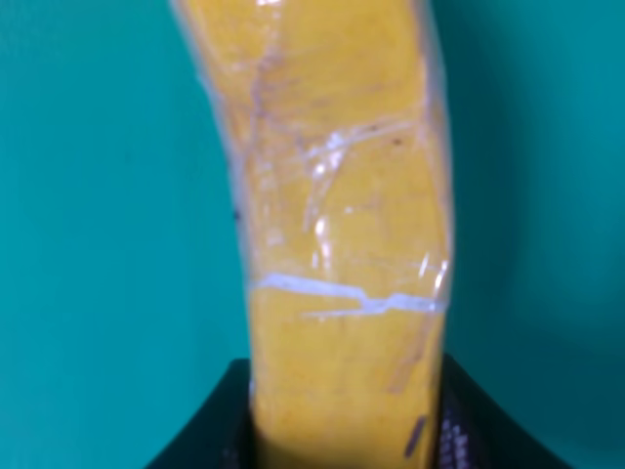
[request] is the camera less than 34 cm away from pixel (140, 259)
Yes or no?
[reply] yes
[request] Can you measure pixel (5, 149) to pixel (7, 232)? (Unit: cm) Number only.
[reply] 2.9
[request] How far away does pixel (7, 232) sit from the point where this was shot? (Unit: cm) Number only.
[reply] 20.7
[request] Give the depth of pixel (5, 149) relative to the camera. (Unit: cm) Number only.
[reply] 20.1
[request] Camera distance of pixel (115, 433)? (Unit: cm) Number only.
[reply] 22.8
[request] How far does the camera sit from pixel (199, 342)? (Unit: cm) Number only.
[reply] 22.1
